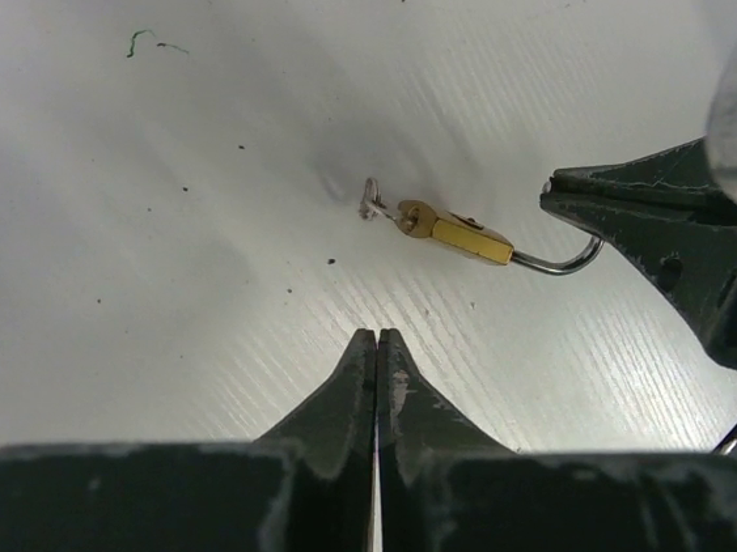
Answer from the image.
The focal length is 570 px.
Operator: What's the distance from my viewpoint to point (x=494, y=374)? Roughly is fine.
Robot: Around 24 cm
Operator: Check whether the distance from the camera to point (x=457, y=322) is below 50 cm. Answer yes or no.
Robot: Yes
Operator: Looking at this photo, what's the depth of point (x=105, y=169)? Roughly is fine.
Robot: Around 18 cm
Operator: How much is the distance from point (x=395, y=0) to point (x=457, y=322)? Roughly is fine.
Robot: Around 12 cm
Operator: Who is nearer to the camera, point (x=488, y=412) or point (x=395, y=0)?
Robot: Point (x=395, y=0)
Operator: Please tell me the depth of point (x=106, y=289) as seen from the camera. Roughly is fine.
Robot: Around 18 cm
